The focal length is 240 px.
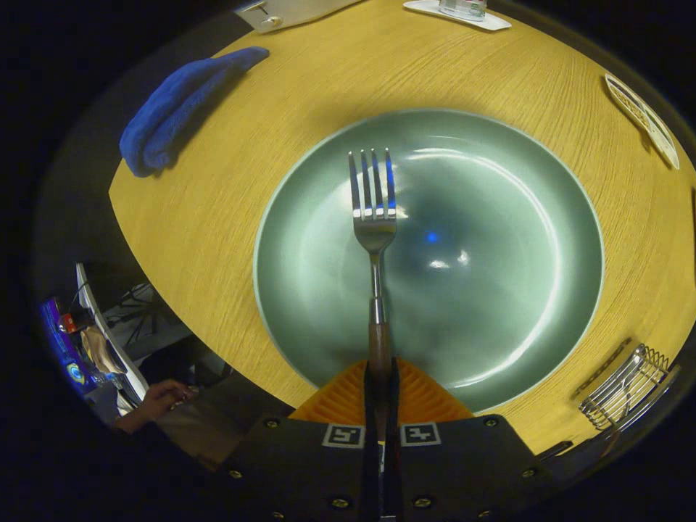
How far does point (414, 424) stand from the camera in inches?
2.45

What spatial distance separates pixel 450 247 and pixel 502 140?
0.269 feet

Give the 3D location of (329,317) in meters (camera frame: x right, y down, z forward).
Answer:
(-0.013, 0.042, 0.149)

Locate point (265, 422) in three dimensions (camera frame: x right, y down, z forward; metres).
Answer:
(-0.034, 0.067, 0.065)

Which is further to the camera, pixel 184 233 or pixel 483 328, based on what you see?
pixel 184 233

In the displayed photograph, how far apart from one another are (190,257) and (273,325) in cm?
13.4

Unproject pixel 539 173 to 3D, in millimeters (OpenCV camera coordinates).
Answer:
(108, -62, 96)

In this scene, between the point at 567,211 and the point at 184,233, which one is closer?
the point at 567,211

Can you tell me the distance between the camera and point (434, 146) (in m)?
0.117

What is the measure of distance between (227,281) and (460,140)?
20.7 cm

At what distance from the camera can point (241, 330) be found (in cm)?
18.9

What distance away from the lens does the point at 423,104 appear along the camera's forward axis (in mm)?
125

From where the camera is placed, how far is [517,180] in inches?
4.28

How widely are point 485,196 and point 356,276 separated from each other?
0.096 m

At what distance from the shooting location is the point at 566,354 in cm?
8.8

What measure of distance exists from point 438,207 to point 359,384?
0.393 feet

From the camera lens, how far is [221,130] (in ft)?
0.548

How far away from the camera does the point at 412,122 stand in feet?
0.350

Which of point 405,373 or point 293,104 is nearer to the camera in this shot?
point 405,373

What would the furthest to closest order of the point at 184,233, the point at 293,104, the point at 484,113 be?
the point at 184,233 > the point at 293,104 > the point at 484,113

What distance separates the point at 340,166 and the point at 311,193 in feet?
0.079

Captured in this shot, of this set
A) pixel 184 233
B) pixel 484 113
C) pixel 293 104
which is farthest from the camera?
pixel 184 233

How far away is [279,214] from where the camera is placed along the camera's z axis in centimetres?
12.7
